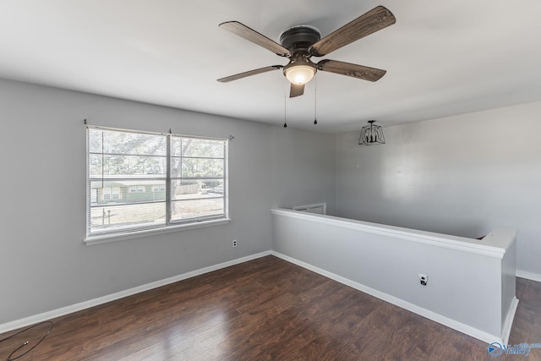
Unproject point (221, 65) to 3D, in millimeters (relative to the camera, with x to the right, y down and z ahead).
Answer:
(-419, -974, 1987)

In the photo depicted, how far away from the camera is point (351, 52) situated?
180 centimetres

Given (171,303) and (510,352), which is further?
(171,303)

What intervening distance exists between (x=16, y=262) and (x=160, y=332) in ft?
5.21

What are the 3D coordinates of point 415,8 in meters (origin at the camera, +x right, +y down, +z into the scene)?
(0.82, -0.97, 1.32)

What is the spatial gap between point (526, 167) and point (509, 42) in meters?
2.54

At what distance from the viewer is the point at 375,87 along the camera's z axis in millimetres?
2551

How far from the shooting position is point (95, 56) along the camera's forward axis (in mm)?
1847

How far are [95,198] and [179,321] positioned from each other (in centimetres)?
169

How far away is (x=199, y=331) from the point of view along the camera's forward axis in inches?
88.7

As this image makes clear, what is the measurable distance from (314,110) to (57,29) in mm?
2762

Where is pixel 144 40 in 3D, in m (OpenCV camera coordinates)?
(-0.87, -0.97, 1.63)

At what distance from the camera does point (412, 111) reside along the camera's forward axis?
138 inches

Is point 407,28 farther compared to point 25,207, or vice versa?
point 25,207

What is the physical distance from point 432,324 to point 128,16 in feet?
11.7

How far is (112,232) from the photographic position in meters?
2.84

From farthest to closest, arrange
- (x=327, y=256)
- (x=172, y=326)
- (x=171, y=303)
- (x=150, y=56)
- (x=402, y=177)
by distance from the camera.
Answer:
(x=402, y=177) > (x=327, y=256) > (x=171, y=303) > (x=172, y=326) > (x=150, y=56)

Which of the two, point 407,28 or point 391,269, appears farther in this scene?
point 391,269

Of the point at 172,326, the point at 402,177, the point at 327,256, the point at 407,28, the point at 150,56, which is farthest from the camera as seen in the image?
the point at 402,177

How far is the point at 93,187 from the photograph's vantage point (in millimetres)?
2715

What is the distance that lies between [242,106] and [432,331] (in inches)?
128

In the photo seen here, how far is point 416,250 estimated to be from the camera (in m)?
2.53

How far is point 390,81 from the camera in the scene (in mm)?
2373
